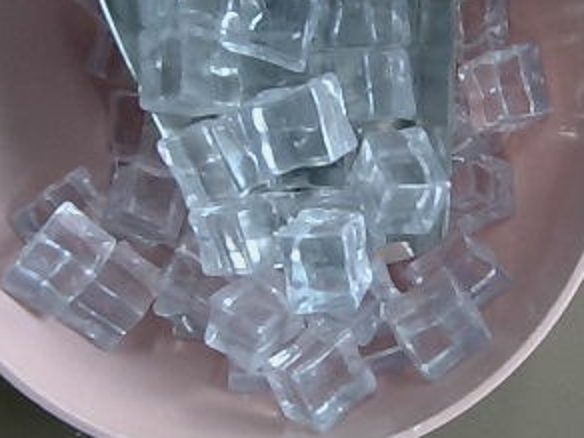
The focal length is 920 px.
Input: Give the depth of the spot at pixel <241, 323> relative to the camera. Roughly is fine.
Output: around 27 cm
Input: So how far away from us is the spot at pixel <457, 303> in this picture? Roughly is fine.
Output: around 27 cm
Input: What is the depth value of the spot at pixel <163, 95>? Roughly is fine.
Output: around 26 cm
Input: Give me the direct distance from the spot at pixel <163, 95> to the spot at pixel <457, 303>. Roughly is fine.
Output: around 10 cm
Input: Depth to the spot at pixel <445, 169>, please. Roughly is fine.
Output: around 26 cm
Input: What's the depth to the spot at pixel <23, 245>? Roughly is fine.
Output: around 30 cm
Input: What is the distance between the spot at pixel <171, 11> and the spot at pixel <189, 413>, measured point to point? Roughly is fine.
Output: around 12 cm
